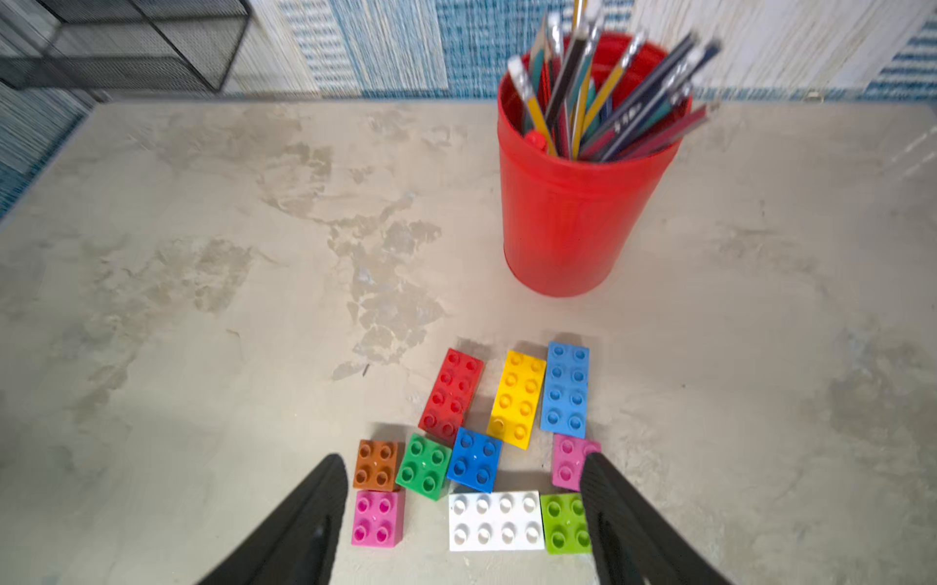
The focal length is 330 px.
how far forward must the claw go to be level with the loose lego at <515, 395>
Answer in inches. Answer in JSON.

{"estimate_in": 5.4}

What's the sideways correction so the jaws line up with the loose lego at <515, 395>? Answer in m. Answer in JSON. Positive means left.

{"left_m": -0.040}

